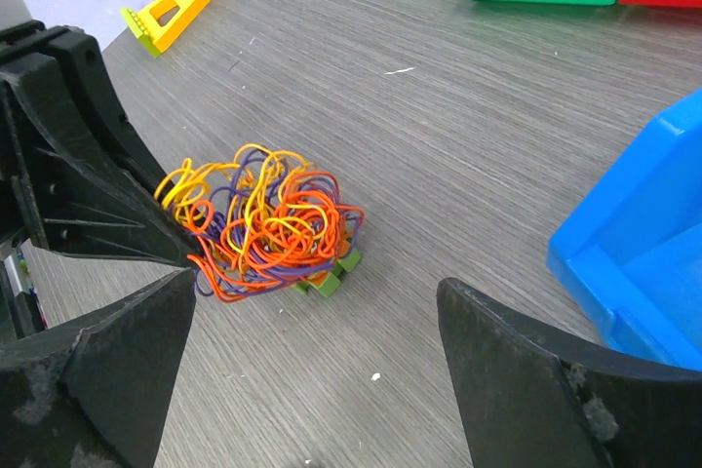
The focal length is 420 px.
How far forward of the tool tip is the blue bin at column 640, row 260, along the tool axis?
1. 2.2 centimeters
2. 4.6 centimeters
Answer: 2
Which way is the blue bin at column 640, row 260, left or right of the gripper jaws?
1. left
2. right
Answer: 2
